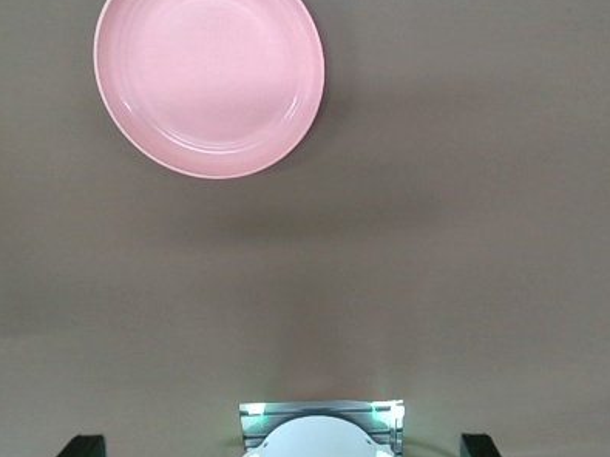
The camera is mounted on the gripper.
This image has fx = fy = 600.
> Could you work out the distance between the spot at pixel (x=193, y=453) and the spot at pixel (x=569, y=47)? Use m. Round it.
about 0.62 m
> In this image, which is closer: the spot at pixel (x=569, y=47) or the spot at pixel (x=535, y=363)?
the spot at pixel (x=569, y=47)
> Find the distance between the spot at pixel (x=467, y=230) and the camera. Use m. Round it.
about 0.61 m
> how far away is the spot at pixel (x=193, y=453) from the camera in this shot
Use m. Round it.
about 0.75 m
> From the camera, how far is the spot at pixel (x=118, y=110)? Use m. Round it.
about 0.54 m
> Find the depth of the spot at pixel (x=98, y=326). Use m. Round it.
about 0.67 m
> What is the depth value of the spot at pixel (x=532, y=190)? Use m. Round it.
about 0.58 m
